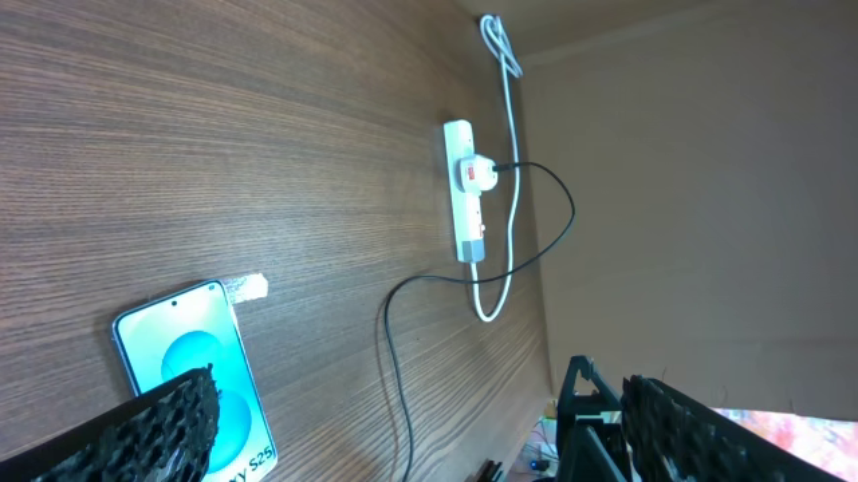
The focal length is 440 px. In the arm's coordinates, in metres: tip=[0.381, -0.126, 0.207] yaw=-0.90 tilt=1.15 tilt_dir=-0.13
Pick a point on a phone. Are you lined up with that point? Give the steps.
Phone: at (177, 335)
Going straight down, the gripper lands at: (37, 362)
Offset right in the picture ≈ 0.063 m
Offset up in the picture ≈ 0.015 m
Picture right, in the arm's axes = (cos(yaw), sin(yaw)) = (cos(-0.90), sin(-0.90)) = (0.622, -0.783)
Picture up, in the arm's axes = (-sin(yaw), cos(yaw)) = (0.783, 0.622)
Move = offset right · picture right + offset up · picture up = 0.063 · (0.622, -0.783) + 0.015 · (0.783, 0.622) = (0.051, -0.040) m
Goal = tip + move = (0.381, -0.126) + (0.051, -0.040) = (0.432, -0.166) m
Distance to move = √(0.051² + (-0.040)²) = 0.065 m
Lined up (within 0.02 m)? 0.065 ≥ 0.02, so no
